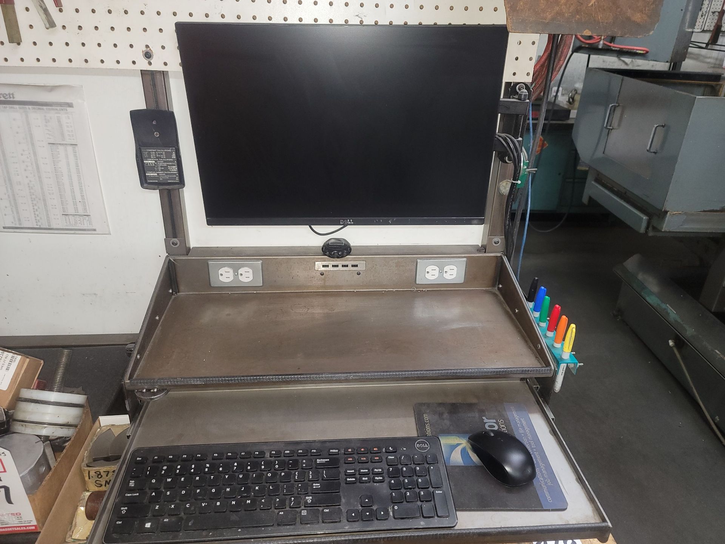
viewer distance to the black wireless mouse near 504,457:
0.768 metres
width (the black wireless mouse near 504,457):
0.057 metres
